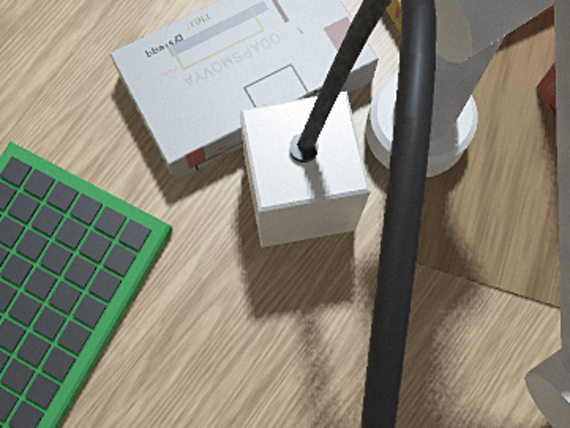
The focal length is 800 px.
Question: Judging from the image, how far is pixel [146, 57] from the box at [237, 63]?
Answer: around 0.063 m

Question: Judging from the image, how far is pixel [19, 261] from pixel [169, 152]?
Answer: around 0.122 m

Question: Judging from the image, how far is pixel [493, 75] from pixel [15, 202]?
Answer: around 0.342 m

Question: Judging from the image, how far is pixel [354, 299] from pixel [468, 364]?
Answer: around 0.081 m

Question: what is distance of pixel [169, 152] to the camera
Answer: around 0.519 m

Question: Could you check if the box at [237, 63] is closer to the camera than 0.25 m?
Answer: no

Question: Is pixel [19, 261] more than 0.91 m from where the picture was taken?
Answer: no

